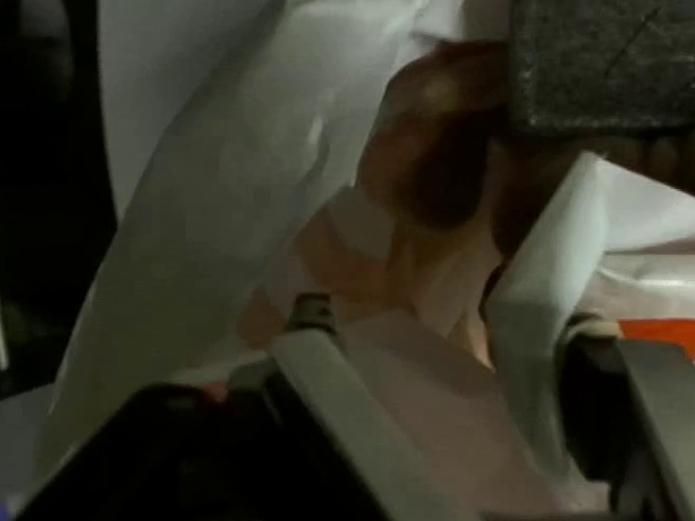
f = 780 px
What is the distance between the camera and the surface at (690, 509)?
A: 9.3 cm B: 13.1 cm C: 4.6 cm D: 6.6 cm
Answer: A
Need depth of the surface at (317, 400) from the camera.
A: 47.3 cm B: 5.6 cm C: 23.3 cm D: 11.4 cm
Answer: D
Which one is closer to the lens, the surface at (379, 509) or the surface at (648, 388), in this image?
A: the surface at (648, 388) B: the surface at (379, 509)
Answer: B
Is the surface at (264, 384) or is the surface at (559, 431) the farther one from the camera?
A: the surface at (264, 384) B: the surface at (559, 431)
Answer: B
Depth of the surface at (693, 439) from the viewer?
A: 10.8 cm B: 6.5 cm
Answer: A
